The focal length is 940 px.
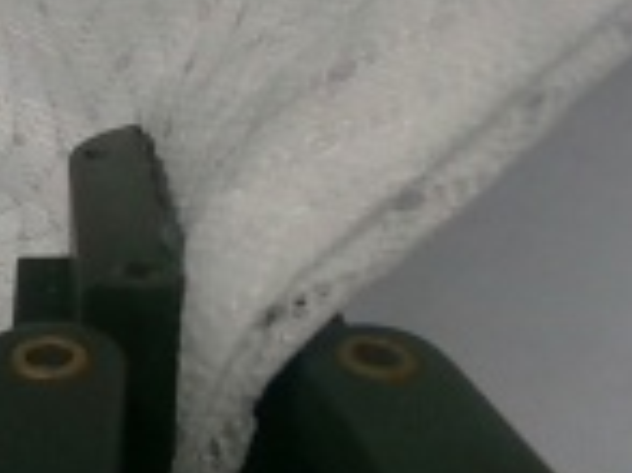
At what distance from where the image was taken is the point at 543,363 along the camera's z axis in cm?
13.0

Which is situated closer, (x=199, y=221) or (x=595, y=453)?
(x=199, y=221)

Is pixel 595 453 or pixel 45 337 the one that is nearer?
pixel 45 337

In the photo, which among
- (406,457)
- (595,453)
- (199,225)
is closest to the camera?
(406,457)

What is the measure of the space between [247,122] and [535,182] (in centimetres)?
4.6

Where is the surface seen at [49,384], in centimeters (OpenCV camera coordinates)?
(-1.9, 1.1, 6.6)

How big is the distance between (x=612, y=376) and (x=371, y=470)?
0.07 meters

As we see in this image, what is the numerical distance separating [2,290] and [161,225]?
0.169 feet

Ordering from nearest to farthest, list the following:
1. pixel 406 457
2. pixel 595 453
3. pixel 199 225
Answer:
pixel 406 457 < pixel 199 225 < pixel 595 453

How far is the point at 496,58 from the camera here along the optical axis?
99 millimetres

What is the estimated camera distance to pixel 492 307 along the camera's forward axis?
5.24 inches

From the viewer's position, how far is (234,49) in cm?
12.8

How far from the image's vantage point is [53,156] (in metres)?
0.14

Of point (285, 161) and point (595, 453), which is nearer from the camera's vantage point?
point (285, 161)

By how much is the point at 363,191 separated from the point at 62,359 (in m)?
0.03

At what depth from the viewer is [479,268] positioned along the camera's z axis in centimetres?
13.5

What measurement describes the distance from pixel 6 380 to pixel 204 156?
0.161 ft

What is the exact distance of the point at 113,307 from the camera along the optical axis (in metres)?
0.08

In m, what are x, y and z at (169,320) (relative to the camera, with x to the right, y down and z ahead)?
(-0.012, 0.007, 0.080)

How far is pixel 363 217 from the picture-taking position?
8.7cm

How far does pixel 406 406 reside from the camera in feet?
0.23

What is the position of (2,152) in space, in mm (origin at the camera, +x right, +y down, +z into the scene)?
(-49, -13, 141)
